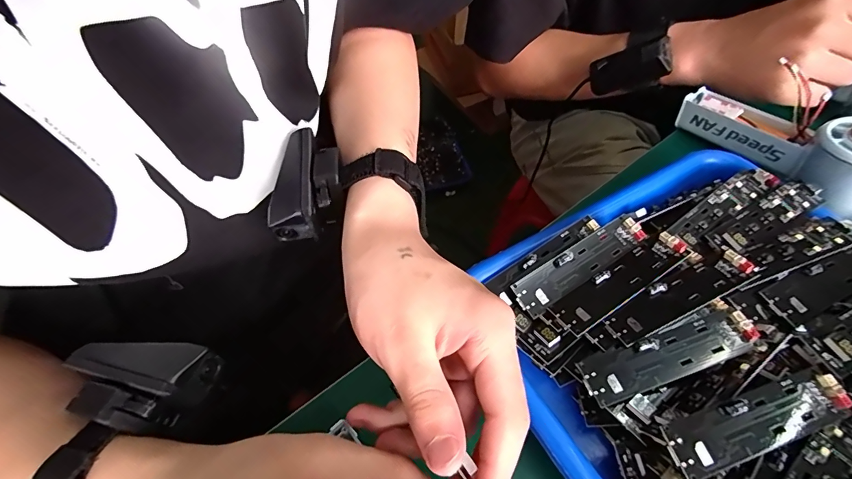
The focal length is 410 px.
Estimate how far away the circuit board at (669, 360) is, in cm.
21.3
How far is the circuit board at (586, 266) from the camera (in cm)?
25.1
